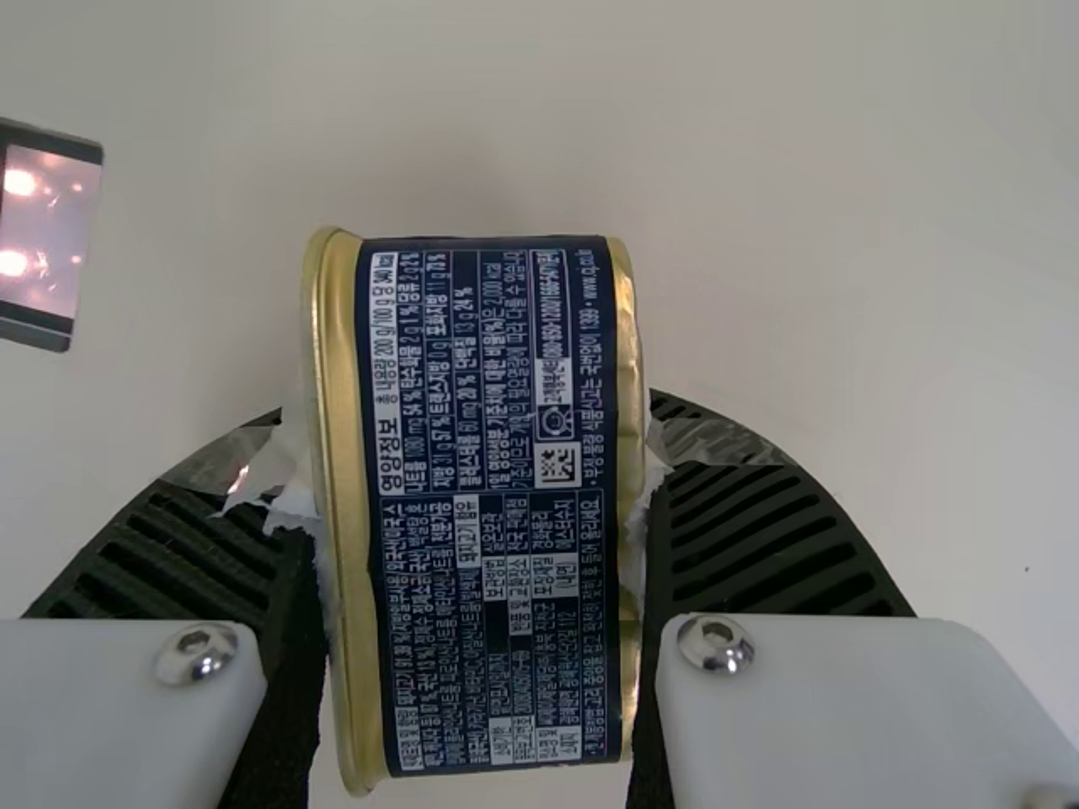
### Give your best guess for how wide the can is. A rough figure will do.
2 inches

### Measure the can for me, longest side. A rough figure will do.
3 inches

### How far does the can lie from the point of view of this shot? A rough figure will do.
4 inches

